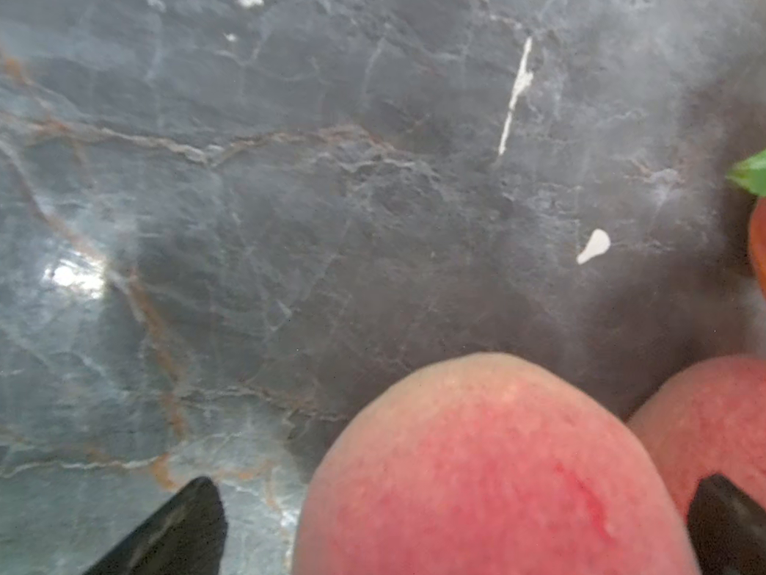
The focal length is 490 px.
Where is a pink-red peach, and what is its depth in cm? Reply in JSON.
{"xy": [490, 526], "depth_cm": 7.2}
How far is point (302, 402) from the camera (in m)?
0.117
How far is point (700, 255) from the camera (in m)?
0.147
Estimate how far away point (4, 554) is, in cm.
10.3
